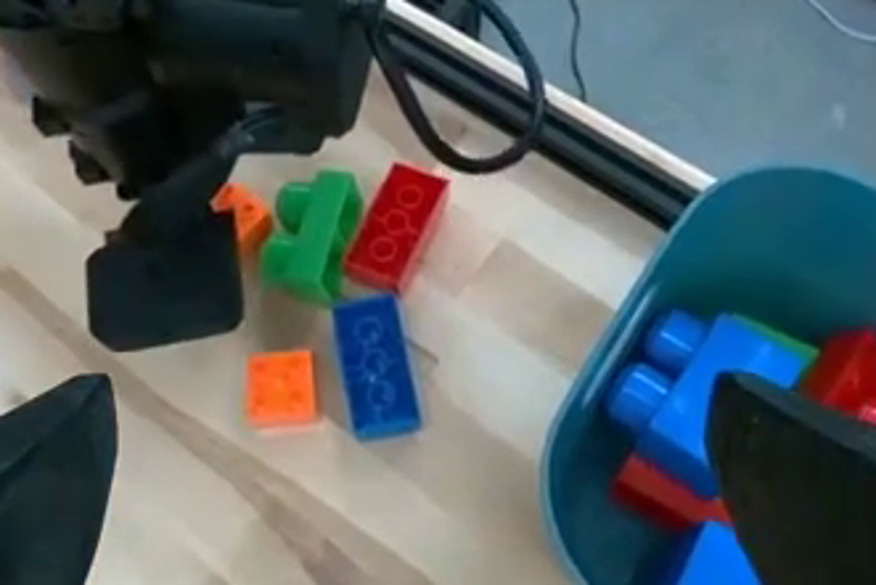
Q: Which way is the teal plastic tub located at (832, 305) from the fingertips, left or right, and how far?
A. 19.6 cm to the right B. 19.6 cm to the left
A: A.
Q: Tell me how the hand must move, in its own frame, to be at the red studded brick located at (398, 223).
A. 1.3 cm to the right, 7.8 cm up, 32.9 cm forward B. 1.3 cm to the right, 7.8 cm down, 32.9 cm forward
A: B.
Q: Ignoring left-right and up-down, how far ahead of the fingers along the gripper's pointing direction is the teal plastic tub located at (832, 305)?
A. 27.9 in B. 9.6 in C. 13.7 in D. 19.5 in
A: B.
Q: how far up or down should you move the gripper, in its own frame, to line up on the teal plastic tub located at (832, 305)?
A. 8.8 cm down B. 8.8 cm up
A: A.
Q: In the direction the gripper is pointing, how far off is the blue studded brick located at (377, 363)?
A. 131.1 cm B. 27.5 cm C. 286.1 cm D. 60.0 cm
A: B.
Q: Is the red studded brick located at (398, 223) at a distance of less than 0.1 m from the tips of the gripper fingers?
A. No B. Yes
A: A.
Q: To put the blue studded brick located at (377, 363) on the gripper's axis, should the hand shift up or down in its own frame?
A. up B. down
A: B.
